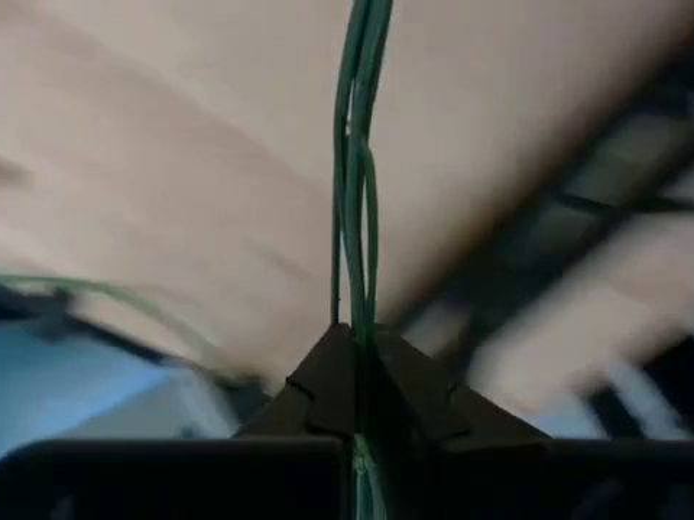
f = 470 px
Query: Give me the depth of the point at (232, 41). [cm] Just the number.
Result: 24
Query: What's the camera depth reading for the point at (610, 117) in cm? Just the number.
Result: 27
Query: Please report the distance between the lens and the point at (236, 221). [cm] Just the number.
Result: 30
